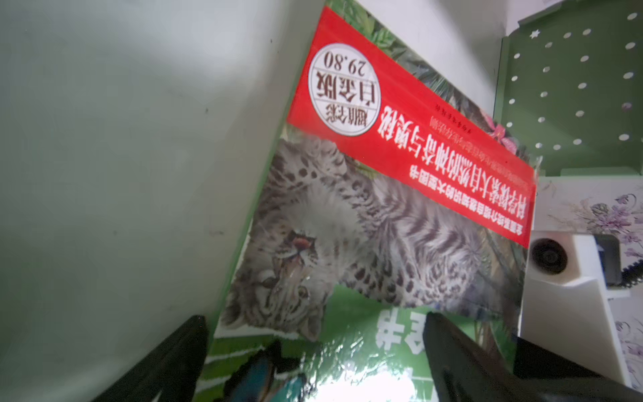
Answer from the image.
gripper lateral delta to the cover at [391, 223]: right by 3.6 cm
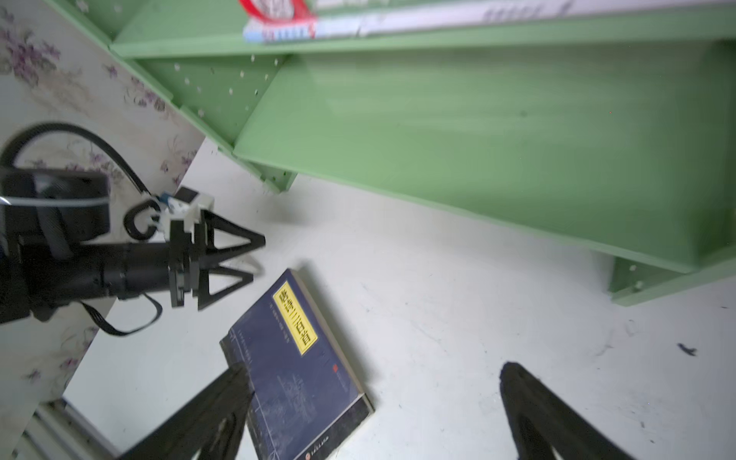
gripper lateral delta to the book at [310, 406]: left by 7.3 cm
